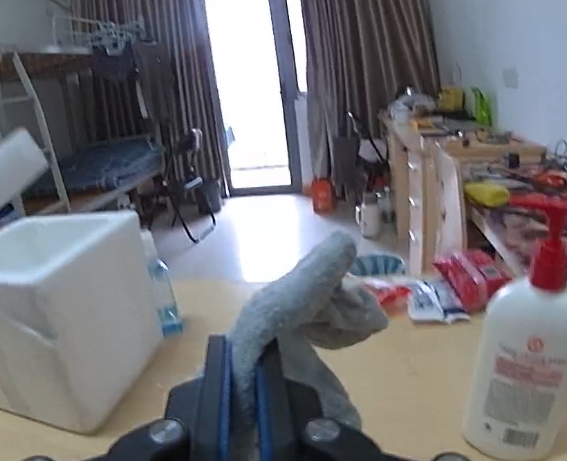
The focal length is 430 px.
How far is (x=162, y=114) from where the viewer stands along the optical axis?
11.551 ft

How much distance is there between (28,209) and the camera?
2.310 m

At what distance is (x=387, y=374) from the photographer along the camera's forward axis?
0.388 metres

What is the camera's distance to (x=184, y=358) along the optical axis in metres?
0.440

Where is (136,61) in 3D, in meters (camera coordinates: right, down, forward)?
(-1.087, -1.292, 2.895)

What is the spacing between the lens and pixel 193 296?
58.0cm

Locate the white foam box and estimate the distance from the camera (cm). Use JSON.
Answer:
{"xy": [61, 315], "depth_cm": 29.9}

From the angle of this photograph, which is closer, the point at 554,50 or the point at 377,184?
the point at 554,50

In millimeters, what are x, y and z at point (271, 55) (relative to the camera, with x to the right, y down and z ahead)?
(-85, -1585, 3631)

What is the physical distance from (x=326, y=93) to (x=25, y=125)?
2.622 meters

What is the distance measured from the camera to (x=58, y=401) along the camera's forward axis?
0.986ft

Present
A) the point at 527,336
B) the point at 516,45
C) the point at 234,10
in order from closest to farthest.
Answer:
1. the point at 527,336
2. the point at 516,45
3. the point at 234,10

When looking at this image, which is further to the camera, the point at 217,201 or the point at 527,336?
the point at 217,201

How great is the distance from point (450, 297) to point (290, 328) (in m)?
0.424

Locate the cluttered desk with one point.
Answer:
[483, 155]

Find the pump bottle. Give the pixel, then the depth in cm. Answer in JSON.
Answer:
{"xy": [528, 363], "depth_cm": 23.1}

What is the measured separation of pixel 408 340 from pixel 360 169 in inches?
111.36

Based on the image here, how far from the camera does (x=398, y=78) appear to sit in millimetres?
3363

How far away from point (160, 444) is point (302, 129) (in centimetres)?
385.2

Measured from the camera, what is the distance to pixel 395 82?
336.5 cm
